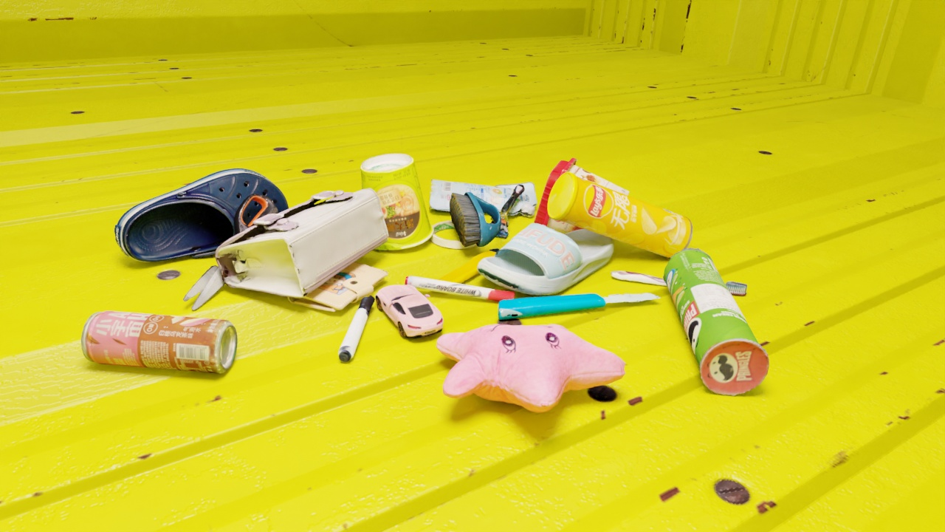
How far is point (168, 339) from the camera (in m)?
0.698
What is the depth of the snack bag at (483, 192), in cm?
119.5
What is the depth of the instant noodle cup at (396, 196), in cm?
102.9
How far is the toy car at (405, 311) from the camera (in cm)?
83.9
